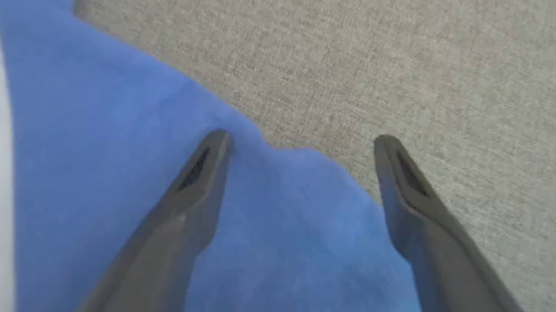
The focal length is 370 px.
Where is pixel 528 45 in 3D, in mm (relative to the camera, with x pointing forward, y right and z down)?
(133, 94, -41)

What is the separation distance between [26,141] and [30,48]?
25 mm

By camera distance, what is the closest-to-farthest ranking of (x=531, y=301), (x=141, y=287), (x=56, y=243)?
(x=141, y=287), (x=56, y=243), (x=531, y=301)

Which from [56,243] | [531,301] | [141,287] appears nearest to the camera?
[141,287]

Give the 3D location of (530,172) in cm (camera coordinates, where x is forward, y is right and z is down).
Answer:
(12.4, 8.5, 0.6)

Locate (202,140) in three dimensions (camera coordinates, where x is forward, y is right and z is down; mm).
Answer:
(101, -20, -4)

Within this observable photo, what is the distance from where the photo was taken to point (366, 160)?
0.117m

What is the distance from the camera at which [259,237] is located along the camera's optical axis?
0.346 feet

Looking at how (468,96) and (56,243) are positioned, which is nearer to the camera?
(56,243)

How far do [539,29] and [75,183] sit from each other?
166 millimetres

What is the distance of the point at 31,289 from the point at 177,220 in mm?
44

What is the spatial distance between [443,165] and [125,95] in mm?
99

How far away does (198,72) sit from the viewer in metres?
0.115

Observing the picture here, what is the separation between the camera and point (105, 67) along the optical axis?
0.103 metres

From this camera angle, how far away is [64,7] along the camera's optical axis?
0.343 ft

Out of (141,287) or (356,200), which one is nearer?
(141,287)

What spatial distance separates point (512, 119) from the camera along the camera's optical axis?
126 mm

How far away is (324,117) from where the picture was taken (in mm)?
118

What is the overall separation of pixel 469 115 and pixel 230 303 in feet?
0.313

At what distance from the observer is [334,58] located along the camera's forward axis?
0.398 feet

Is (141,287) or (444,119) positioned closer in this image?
(141,287)

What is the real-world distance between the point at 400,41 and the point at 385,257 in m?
0.071

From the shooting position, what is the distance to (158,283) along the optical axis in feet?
0.227
